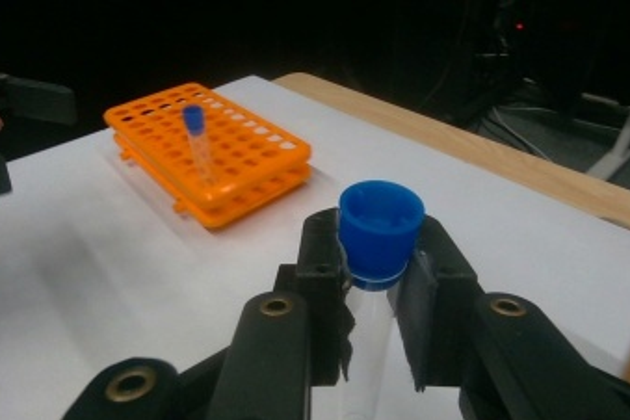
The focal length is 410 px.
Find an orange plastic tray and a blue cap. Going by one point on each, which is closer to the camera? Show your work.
Orange plastic tray: pixel (259, 153), depth ~ 38.4 cm
Blue cap: pixel (381, 209), depth ~ 8.9 cm
Comparison: 8.9 < 38.4
Closer to the camera: blue cap
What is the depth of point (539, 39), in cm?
179.9
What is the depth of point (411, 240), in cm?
8.1
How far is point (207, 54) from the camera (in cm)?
122.6
